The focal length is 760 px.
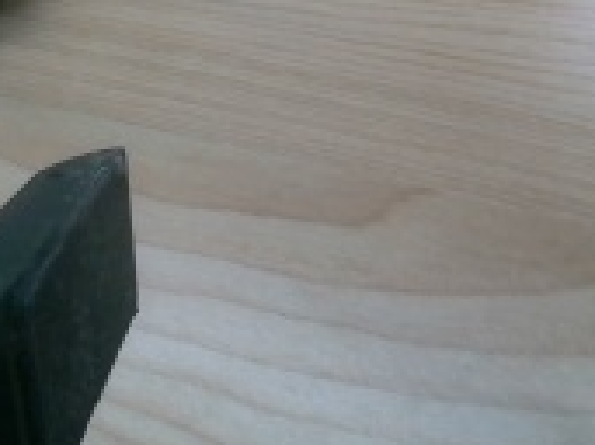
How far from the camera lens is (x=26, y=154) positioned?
195mm

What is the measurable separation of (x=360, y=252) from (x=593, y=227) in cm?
4.9

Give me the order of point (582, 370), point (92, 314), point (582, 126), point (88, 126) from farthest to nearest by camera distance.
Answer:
point (88, 126)
point (582, 126)
point (582, 370)
point (92, 314)

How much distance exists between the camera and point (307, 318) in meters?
0.157

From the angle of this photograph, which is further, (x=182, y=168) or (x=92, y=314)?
(x=182, y=168)

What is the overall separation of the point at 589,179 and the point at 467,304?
0.040m

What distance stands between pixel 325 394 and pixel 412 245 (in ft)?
0.120

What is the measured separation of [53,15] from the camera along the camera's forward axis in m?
0.223

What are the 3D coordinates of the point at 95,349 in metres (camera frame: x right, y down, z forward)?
(-0.023, 0.014, 0.088)

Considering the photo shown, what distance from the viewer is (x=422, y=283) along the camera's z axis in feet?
0.516

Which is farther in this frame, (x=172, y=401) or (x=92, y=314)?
(x=172, y=401)

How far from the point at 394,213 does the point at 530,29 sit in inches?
2.52

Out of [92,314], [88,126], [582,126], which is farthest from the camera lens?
[88,126]

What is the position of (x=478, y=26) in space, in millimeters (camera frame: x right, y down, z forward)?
(47, -51, 192)

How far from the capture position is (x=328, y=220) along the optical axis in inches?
6.64

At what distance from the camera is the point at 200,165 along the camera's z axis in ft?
0.601

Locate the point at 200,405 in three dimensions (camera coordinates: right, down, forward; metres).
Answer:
(-0.019, 0.035, 0.152)

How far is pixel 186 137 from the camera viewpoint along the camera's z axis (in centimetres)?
18.9

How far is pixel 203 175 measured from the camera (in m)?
0.181

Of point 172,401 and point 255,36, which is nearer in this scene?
point 172,401

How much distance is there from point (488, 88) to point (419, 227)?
4.2cm

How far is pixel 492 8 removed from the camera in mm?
194

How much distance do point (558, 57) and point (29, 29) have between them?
150 mm
